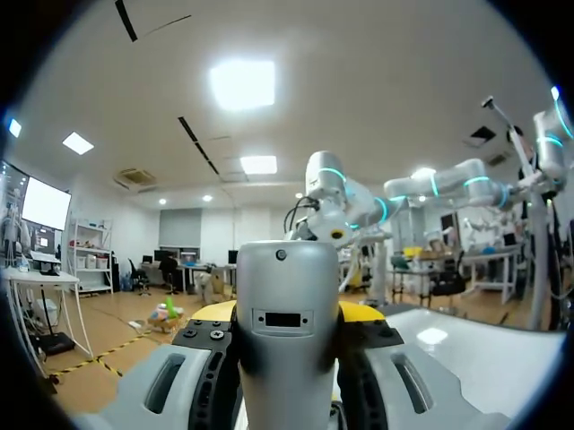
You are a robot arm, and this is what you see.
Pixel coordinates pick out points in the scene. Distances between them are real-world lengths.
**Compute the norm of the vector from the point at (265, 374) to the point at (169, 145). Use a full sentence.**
A string stretched from the point at (265, 374) to the point at (169, 145) would measure 3.16m.

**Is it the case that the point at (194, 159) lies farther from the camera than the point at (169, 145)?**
yes

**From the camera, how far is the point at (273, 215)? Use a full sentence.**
The camera's distance to the point at (273, 215) comes out to 5.32m.

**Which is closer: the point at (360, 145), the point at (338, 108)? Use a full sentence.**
Checking the point at (360, 145) against the point at (338, 108), the one with less depth is the point at (338, 108).

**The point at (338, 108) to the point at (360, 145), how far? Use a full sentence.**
distance from the point at (338, 108) to the point at (360, 145) is roughly 0.95m

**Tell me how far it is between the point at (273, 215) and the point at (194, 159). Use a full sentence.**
The actual distance between the point at (273, 215) and the point at (194, 159) is close to 2.90m.

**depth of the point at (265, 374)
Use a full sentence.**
Looking through the camera, the point at (265, 374) is about 0.07m away.

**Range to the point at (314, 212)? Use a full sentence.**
From the lens, the point at (314, 212) is about 0.37m away.

